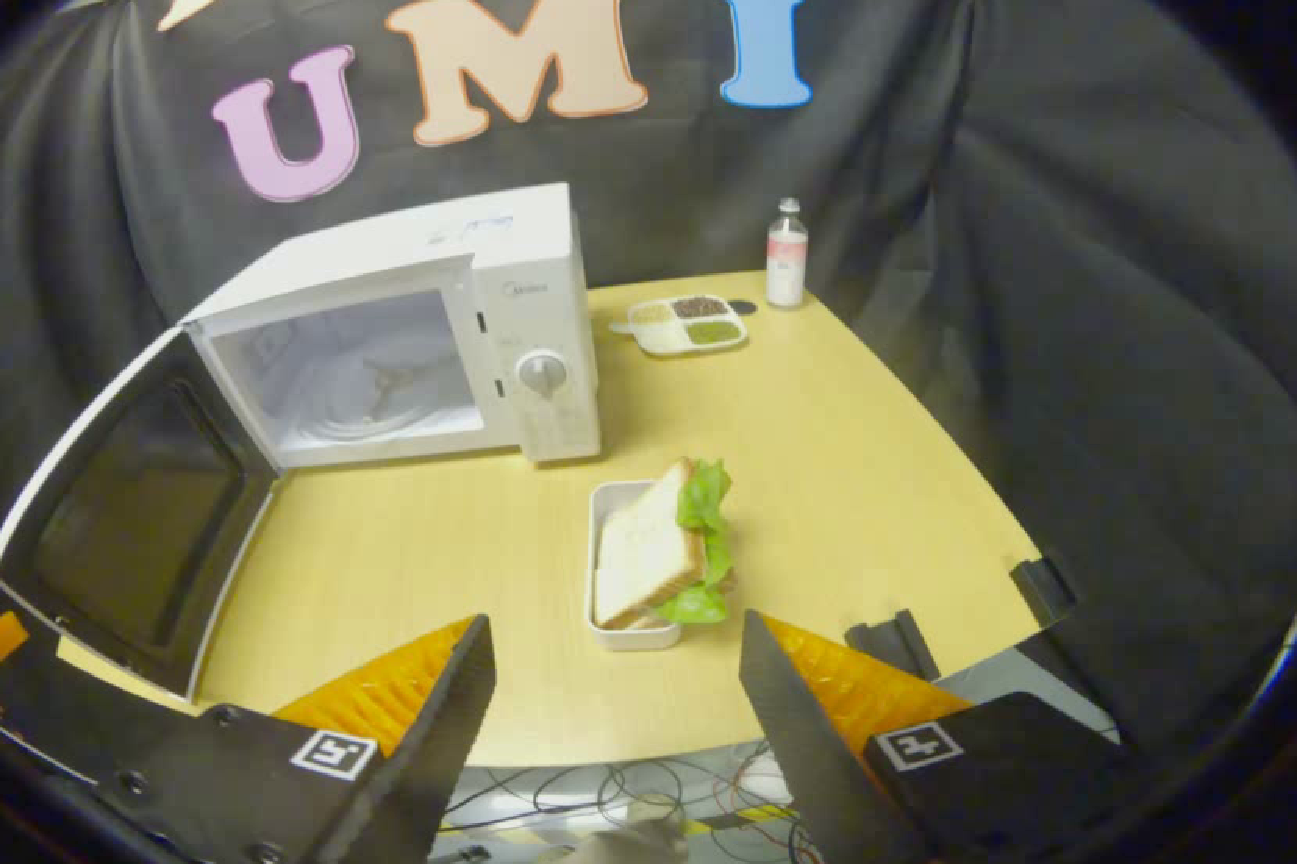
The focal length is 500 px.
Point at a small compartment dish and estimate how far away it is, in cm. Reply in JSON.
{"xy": [682, 322], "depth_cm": 71.3}
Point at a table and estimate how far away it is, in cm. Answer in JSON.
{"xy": [832, 467], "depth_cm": 47.4}
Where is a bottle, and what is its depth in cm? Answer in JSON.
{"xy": [788, 252], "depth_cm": 67.1}
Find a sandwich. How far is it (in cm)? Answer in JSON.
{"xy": [657, 550], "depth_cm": 32.8}
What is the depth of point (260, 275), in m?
0.449
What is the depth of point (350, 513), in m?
0.493
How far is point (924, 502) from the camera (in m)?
0.419
